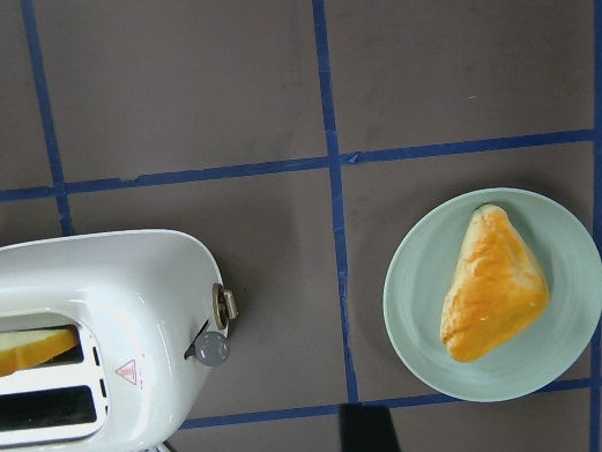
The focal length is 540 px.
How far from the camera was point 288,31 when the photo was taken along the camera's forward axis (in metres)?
0.46

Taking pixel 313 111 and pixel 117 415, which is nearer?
pixel 117 415

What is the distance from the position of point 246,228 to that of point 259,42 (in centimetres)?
16.1

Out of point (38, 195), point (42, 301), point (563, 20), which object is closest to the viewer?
point (42, 301)

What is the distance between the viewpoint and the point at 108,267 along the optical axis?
0.36m

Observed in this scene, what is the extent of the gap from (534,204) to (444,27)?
0.561ft

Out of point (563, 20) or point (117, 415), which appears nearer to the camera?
point (117, 415)

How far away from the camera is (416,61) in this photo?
0.46 metres

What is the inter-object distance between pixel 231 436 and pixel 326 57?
36.8 cm

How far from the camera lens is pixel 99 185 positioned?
487 millimetres

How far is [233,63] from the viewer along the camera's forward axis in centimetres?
46.6

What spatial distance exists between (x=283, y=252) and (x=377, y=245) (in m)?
0.09

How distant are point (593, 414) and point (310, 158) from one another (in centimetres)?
37.4

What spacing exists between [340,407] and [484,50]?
0.35 metres

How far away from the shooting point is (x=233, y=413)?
0.52 metres

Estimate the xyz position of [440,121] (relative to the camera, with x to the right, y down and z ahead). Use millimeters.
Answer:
(123, -91, 470)

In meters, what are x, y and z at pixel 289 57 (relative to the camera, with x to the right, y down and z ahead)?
(-0.010, -0.144, 0.464)

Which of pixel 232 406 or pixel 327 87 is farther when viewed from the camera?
pixel 232 406

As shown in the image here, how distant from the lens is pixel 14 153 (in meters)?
0.48

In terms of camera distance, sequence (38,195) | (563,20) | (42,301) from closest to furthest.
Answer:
(42,301) → (563,20) → (38,195)

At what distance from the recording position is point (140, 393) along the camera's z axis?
0.34 meters

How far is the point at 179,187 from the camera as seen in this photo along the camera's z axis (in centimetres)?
48.6

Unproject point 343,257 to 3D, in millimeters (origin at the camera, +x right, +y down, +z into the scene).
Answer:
(39, 29, 493)
